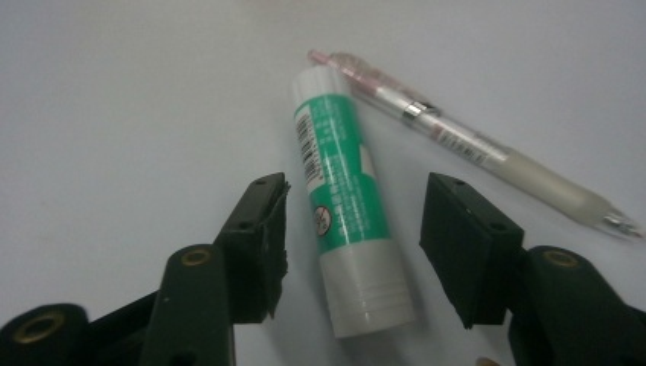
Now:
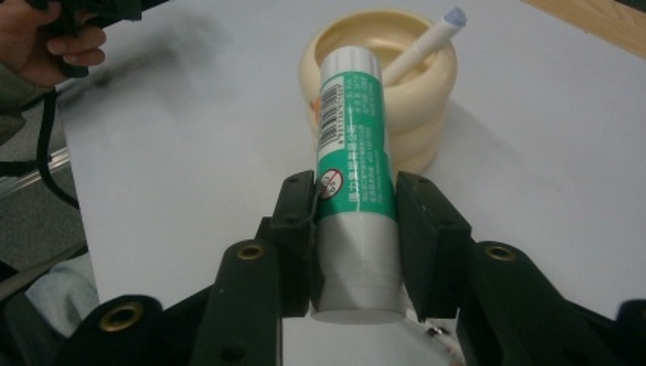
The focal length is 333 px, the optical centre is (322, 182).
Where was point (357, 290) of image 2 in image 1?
moved
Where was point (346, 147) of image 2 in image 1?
moved
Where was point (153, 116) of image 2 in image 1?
out of view
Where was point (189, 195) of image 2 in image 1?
out of view
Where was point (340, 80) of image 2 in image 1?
moved
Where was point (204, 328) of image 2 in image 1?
on the gripper
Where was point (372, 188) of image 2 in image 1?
moved
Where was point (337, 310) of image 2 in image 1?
moved
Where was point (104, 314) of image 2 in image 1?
on the gripper
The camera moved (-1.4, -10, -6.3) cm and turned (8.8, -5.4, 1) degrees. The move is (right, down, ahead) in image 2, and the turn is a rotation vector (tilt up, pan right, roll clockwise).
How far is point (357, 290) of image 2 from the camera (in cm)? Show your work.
In image 1: it moved, so can't triangulate
Depth by eye ≈ 8.2 cm
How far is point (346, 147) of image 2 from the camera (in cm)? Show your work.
In image 1: it moved, so can't triangulate
Depth by eye ≈ 10.9 cm
